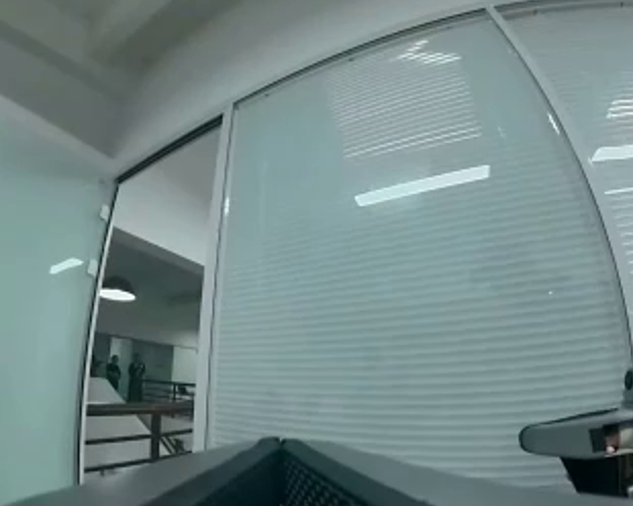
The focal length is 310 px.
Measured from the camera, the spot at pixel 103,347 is 2.51 m away.
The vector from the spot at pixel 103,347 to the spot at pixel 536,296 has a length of 3.31 m.
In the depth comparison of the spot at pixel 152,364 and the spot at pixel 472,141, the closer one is the spot at pixel 472,141.
